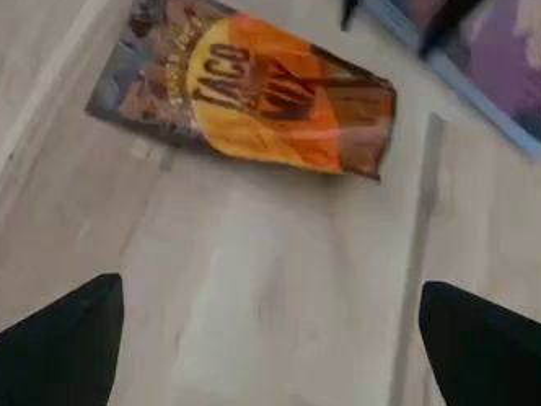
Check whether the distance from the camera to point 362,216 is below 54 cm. Yep
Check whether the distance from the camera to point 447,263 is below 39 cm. Yep
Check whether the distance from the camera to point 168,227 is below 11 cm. Nope
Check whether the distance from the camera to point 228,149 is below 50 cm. Yep
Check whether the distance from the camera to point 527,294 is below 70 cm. Yep
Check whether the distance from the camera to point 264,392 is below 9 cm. Nope
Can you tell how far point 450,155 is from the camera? It's 28.5 cm away.
